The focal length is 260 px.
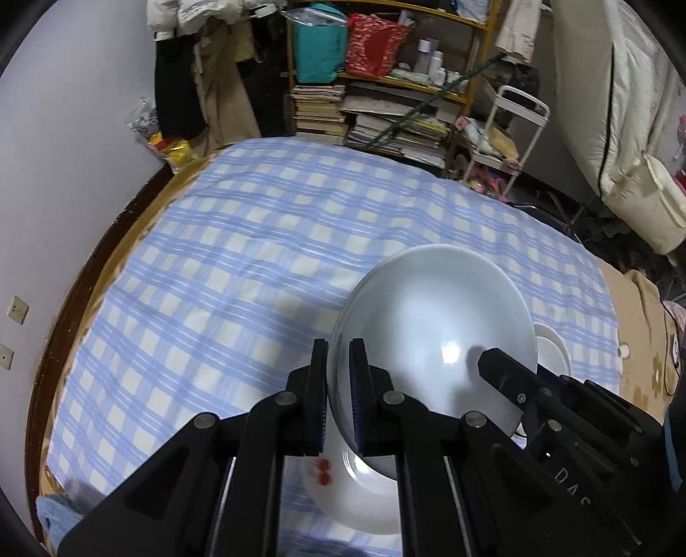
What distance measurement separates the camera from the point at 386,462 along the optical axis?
0.087 m

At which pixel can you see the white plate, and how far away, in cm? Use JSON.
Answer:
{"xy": [446, 355], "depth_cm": 14.2}

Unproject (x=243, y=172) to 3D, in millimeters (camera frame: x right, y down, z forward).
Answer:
(-170, -189, 421)

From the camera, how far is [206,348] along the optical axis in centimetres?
26.3

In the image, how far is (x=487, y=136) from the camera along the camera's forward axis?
70.0 cm

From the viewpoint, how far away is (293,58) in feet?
2.267

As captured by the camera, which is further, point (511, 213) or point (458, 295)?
point (511, 213)

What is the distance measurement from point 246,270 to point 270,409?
265 mm

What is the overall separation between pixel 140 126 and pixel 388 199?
974 millimetres

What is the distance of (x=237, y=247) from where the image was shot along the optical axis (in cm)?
32.9

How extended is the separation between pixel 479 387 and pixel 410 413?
3.49 inches

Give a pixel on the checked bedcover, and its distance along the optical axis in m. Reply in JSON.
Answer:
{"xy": [257, 274], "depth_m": 0.310}

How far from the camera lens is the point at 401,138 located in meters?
0.962

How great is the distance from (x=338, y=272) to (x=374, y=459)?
0.810 ft

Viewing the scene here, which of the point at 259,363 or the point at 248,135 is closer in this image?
the point at 259,363

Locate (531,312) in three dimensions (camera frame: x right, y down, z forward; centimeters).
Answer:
(27.9, 4.9, 30.8)

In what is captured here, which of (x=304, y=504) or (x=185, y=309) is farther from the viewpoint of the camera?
(x=185, y=309)

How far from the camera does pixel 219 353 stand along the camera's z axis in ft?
0.861

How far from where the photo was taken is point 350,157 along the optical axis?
0.448 metres
